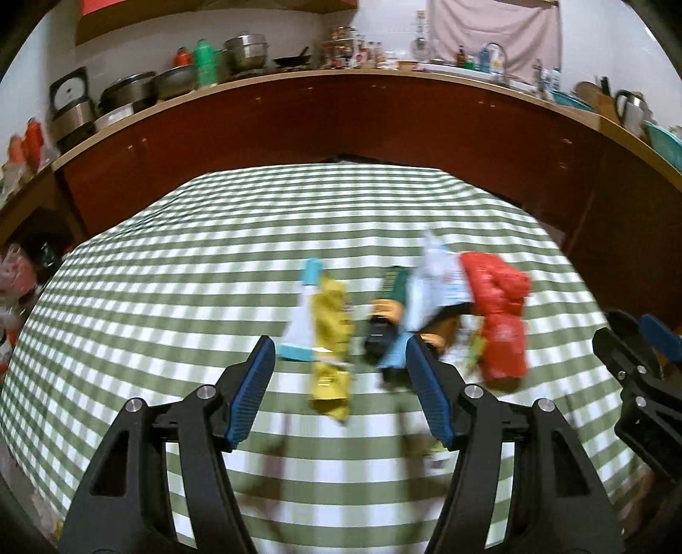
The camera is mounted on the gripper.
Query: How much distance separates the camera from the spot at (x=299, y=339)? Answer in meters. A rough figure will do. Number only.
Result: 0.17
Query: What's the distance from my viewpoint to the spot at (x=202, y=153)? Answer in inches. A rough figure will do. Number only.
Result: 40
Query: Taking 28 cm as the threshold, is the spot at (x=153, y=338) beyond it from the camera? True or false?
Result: False.
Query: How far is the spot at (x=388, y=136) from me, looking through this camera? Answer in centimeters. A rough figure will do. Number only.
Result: 163
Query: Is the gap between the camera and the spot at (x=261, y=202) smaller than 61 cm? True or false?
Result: True.
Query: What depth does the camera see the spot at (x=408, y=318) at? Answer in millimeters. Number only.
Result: 164
